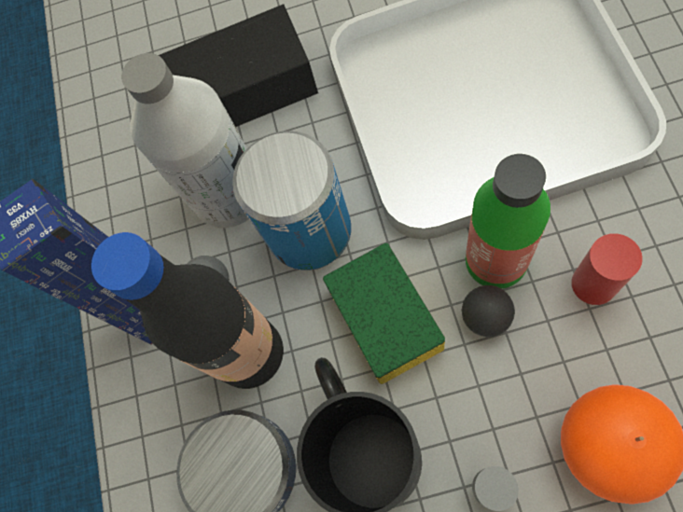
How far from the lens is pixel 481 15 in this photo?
1.981 ft

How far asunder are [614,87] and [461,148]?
143 mm

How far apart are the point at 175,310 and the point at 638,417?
29.4 centimetres

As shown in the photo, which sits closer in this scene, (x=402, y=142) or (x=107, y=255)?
(x=107, y=255)

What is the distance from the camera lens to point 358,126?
55.5 cm

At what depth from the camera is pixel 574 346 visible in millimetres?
495

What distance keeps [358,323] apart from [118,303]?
0.577 ft

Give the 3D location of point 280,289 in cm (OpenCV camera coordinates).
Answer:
(-5.2, 2.8, 54.2)

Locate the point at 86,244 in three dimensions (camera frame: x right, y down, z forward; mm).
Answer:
(-153, -7, 382)

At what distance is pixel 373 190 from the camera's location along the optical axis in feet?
1.84

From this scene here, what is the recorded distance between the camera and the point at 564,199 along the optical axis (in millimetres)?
536

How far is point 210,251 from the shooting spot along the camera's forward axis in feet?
1.85

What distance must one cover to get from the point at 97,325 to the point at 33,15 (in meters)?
1.59

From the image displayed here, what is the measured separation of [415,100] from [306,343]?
24.1 cm

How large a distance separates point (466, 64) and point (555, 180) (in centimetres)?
14.7

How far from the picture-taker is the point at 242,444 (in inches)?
18.45

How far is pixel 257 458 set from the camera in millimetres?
464

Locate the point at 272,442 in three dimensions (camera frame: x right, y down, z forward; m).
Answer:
(-0.050, 0.136, 0.466)

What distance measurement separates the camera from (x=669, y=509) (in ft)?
1.47
